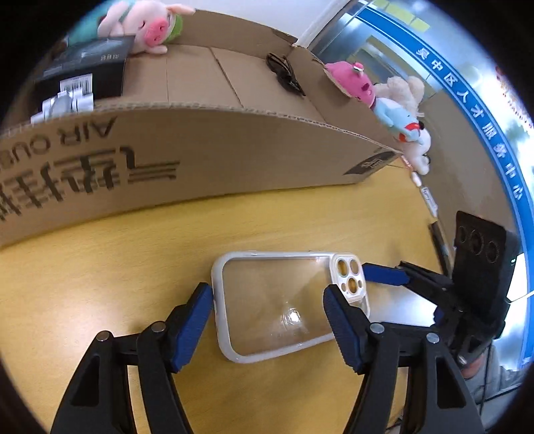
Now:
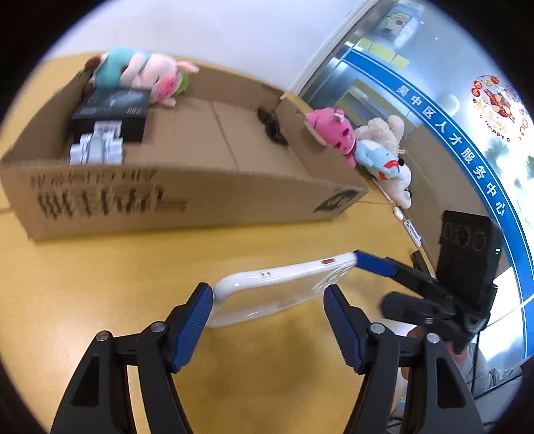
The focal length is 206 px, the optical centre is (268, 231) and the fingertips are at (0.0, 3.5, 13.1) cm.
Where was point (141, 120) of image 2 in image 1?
[117, 66]
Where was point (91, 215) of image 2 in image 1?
[44, 203]
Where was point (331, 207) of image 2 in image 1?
[363, 170]
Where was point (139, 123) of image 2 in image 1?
[115, 71]
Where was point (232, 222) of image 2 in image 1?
[240, 190]
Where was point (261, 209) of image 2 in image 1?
[279, 170]
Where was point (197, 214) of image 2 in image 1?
[193, 182]
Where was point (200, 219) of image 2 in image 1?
[196, 187]
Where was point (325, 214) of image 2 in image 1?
[353, 178]
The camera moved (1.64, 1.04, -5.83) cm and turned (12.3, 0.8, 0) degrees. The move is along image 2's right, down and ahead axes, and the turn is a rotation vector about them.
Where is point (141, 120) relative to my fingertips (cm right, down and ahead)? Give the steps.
In image 1: (117, 66)
Lens distortion: too large to triangulate
Estimated depth ~ 18.2 cm
Right of the camera ~ -14.9 cm
Down from the camera ~ -13.1 cm
From the fingertips = (right, down, depth) - fingertips = (-14.9, -13.1, 18.2) - (0.0, 3.5, 13.1) = (-14.9, -16.6, 5.1) cm
Would closing now pinch that exact spot? no
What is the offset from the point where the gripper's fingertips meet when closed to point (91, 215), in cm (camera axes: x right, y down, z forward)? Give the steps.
In image 1: (44, 203)
Lens distortion: too large to triangulate
Estimated depth ~ 11.3 cm
Right of the camera ~ -13.4 cm
Down from the camera ~ -1.2 cm
From the fingertips = (right, down, depth) - fingertips = (-13.4, -1.2, 11.3) - (0.0, 3.5, 13.1) = (-13.4, -4.7, -1.8) cm
Would closing now pinch that exact spot? no
